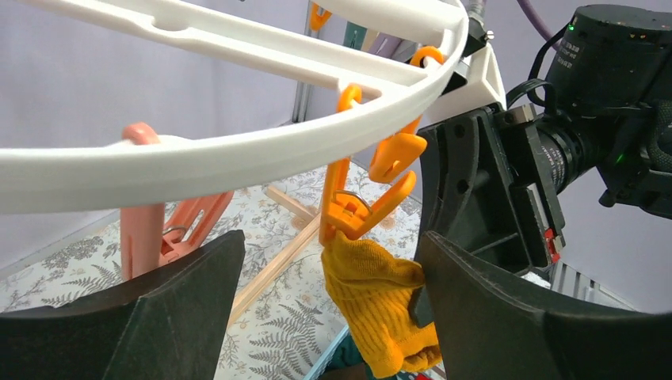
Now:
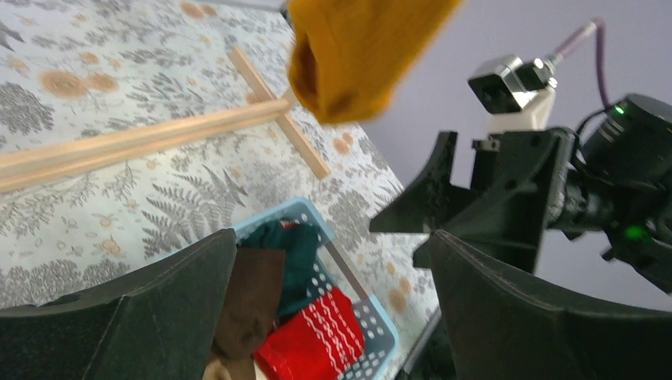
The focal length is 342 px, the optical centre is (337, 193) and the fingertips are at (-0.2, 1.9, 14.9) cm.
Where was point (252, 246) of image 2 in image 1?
[338, 367]
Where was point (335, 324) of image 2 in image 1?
out of view
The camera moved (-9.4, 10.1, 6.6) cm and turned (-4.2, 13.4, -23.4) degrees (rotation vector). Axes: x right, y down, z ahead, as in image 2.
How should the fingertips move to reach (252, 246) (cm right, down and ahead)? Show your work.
Match in image 1: (338, 367)
Lens distortion: small
Corrected for the turn = (338, 367) rotated by (4.2, -13.4, 23.4) degrees = (194, 315)
Shift in y = 315 - 246 = 69 px
Pixels from centre = 315 - 193 = 122 px
Depth = (focal length * move down - pixels from centre * move ahead) / shift = (342 * 10.1 - 122 * 6.6) / 69 = (3454.2 - 805.2) / 69 = 2649 / 69 = 38.4 cm
Right of the camera = (x - centre x) * depth / focal length = (252 - 337) * 38.4 / 342 = -9.5 cm
Down from the camera = (y - centre y) * depth / focal length = (246 - 193) * 38.4 / 342 = 6.0 cm
From the fingertips = (right, down, depth) - fingertips = (-9.5, 6.0, 38.4) - (-0.2, 1.9, 14.9) = (-9.3, 4.1, 23.5) cm
Would the fingertips close on that exact spot? no
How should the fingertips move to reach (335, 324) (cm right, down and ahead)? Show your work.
Match in image 1: out of view, so can't triangulate
Depth: about 37.9 cm
Right of the camera = (x - centre x) * depth / focal length = (335 - 337) * 37.9 / 342 = -0.2 cm
Down from the camera = (y - centre y) * depth / focal length = (324 - 193) * 37.9 / 342 = 14.5 cm
From the fingertips = (right, down, depth) - fingertips = (-0.2, 14.5, 37.9) - (-0.2, 1.9, 14.9) = (0.0, 12.6, 23.0) cm
Would the fingertips close on that exact spot? no
